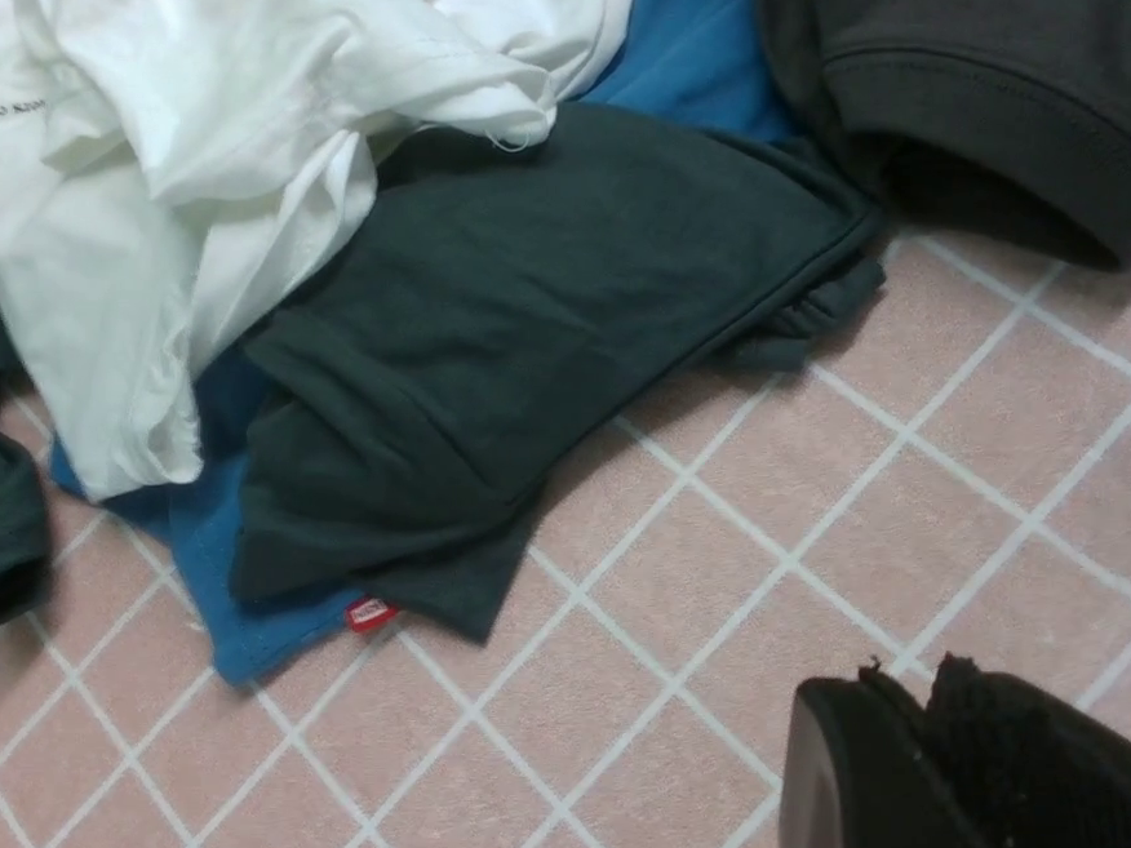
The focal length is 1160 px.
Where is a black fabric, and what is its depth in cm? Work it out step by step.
Pixel: (551, 269)
Opposite edges: (232, 573), (732, 139)
Size in pixels = √((732 − 232)² + (573 − 139)²) = 662 px
Actual size ≈ 20.2 cm
Distance = focal length × actual size / size in pixels = 1160 × 20.2 / 662 = 35.4 cm
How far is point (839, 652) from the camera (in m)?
0.319
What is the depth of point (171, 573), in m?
0.411
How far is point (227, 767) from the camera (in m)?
0.381
